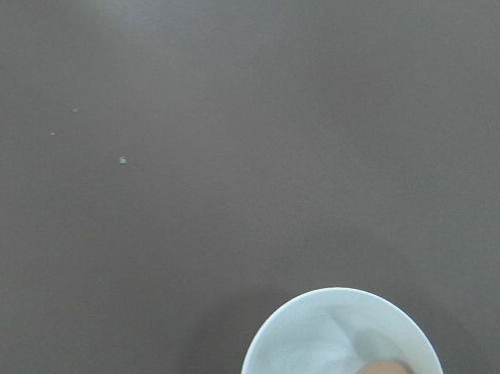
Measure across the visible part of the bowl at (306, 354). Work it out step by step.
Physical span ≈ 10.4 cm
Opposite edges: (245, 358), (437, 358)
Span in the image = 437 − 245 = 192 px
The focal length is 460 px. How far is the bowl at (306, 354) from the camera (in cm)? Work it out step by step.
Distance = focal length × physical span / span in the image = 460 × 10.4 / 192 = 24.9 cm
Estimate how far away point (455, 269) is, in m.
0.306
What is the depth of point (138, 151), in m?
0.309
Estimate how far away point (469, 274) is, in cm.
30.6
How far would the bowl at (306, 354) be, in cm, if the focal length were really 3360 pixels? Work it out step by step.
Distance = focal length × physical span / span in the image = 3360 × 10.4 / 192 = 182.0 cm
